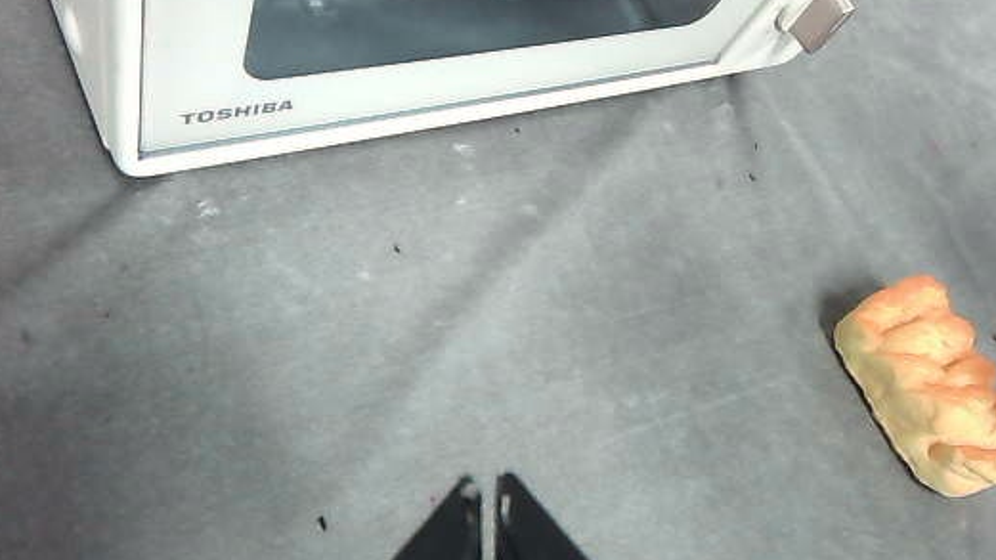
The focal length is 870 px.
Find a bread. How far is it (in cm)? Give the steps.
Pixel: (958, 430)
Endpoints: (873, 293), (994, 484)
Size in pixels = sqrt((994 - 873)^2 + (484 - 293)^2) = 226 px
True size ≈ 10.1 cm
Distance = focal length * true size / size in pixels = 870 * 10.1 / 226 = 38.9 cm
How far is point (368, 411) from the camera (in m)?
0.339
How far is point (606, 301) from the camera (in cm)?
40.6
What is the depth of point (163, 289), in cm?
33.4
